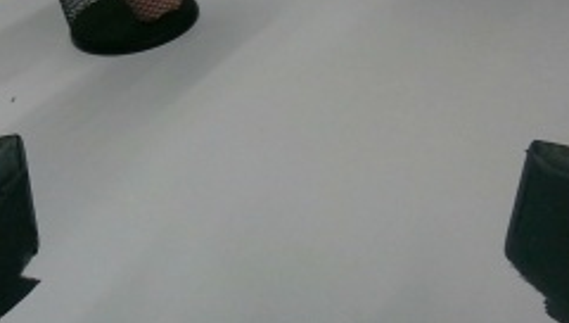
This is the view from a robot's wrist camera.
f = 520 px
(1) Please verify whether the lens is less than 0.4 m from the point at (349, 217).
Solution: yep
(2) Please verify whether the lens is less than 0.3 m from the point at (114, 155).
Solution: yep
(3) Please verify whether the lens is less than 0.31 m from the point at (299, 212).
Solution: yep
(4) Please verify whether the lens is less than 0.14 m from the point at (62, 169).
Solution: nope
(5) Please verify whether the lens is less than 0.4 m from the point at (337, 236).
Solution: yep
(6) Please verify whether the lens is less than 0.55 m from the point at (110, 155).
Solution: yep
